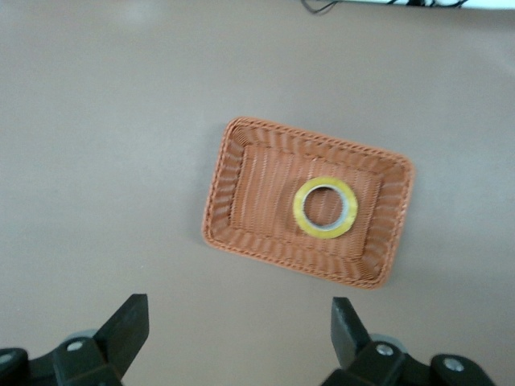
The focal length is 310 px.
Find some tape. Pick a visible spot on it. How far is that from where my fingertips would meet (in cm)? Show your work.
Where the fingertips would meet: pixel (240, 314), depth ≈ 16.4 cm
Tape: pixel (330, 231), depth ≈ 58.1 cm
Ahead = object depth - fingertip depth = 58.1 - 16.4 = 41.7 cm
Right of the fingertips ≈ 14.1 cm
Down from the fingertips ≈ 0.3 cm
Total distance = √(ahead² + right² + down²) = √(41.7² + 14.1² + 0.3²) = 44.0 cm
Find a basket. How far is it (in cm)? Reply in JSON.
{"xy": [267, 158], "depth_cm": 62.0}
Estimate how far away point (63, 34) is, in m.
0.651
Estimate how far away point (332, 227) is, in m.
0.584
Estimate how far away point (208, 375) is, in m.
0.636
